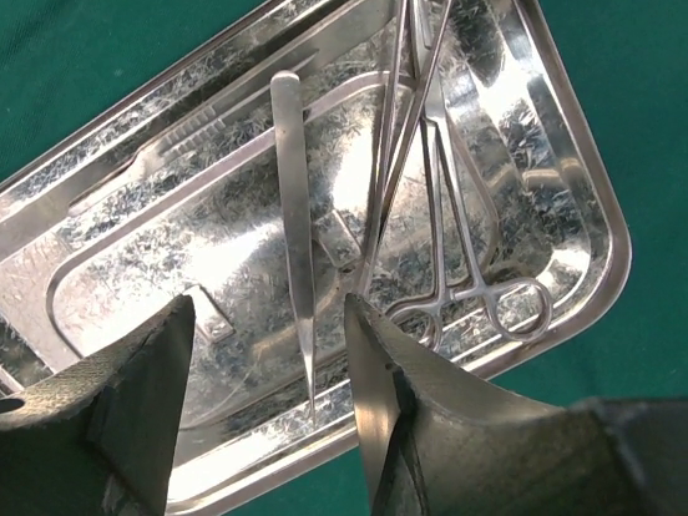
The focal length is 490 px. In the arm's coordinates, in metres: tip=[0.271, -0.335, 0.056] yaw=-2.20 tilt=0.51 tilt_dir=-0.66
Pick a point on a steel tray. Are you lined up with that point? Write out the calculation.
Steel tray: pixel (152, 207)
Going straight down, the gripper lands at: (273, 252)
Offset right in the picture ≈ -0.044 m
Offset up in the picture ≈ 0.018 m
Picture right, in the arm's axes = (cos(yaw), sin(yaw)) = (cos(-2.20), sin(-2.20)) = (-0.589, -0.808)
Picture up, in the arm's axes = (-sin(yaw), cos(yaw)) = (0.808, -0.589)
Move = offset right × picture right + offset up × picture up = -0.044 × (-0.589, -0.808) + 0.018 × (0.808, -0.589) = (0.040, 0.025) m
Goal = tip + move = (0.271, -0.335) + (0.040, 0.025) = (0.311, -0.310) m
Distance to move = √(0.040² + 0.025²) = 0.047 m
Lined up (within 0.02 m)? 0.047 ≥ 0.02, so no
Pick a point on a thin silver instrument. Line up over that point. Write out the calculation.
Thin silver instrument: pixel (284, 85)
Going straight down, the gripper lands at: (273, 252)
Offset right in the picture ≈ 0.005 m
Offset up in the picture ≈ 0.062 m
Picture right, in the arm's axes = (cos(yaw), sin(yaw)) = (cos(-2.20), sin(-2.20)) = (-0.589, -0.808)
Picture up, in the arm's axes = (-sin(yaw), cos(yaw)) = (0.808, -0.589)
Move = offset right × picture right + offset up × picture up = 0.005 × (-0.589, -0.808) + 0.062 × (0.808, -0.589) = (0.047, -0.041) m
Goal = tip + move = (0.271, -0.335) + (0.047, -0.041) = (0.318, -0.376) m
Distance to move = √(0.047² + (-0.041)²) = 0.062 m
Lined up to begin with (within 0.02 m)? 0.062 ≥ 0.02, so no
